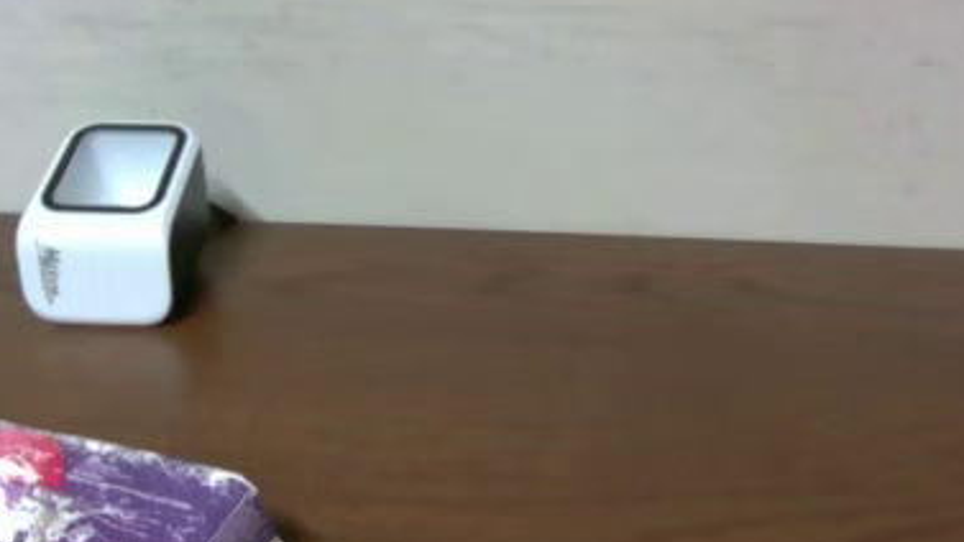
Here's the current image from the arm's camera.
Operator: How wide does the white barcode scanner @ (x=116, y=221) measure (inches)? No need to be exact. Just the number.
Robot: 4
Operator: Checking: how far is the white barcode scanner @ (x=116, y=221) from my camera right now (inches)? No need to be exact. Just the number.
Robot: 18
